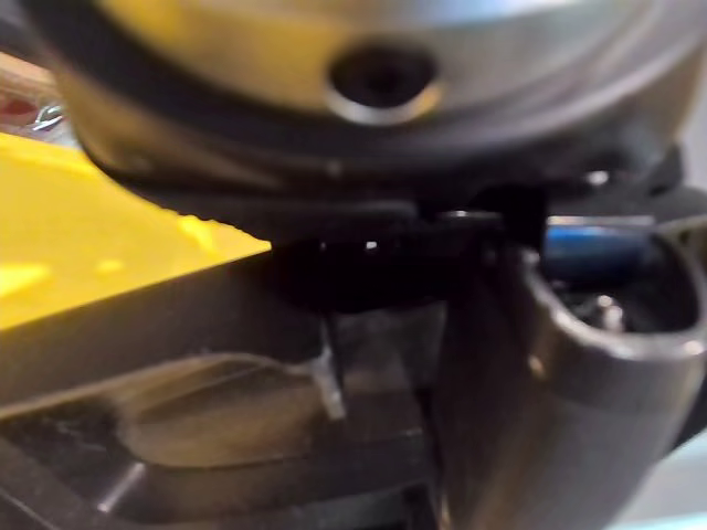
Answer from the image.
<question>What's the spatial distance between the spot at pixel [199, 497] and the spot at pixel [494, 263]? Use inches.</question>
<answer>Just about 4 inches.</answer>
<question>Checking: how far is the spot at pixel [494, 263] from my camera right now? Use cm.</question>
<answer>6 centimetres, roughly.</answer>
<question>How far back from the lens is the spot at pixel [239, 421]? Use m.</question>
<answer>Roughly 0.10 metres.</answer>
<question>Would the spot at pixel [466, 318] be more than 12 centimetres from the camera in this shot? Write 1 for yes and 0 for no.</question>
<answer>0</answer>
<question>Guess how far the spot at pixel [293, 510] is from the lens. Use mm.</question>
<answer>About 101 millimetres.</answer>
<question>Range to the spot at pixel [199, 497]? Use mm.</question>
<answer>About 106 millimetres from the camera.</answer>
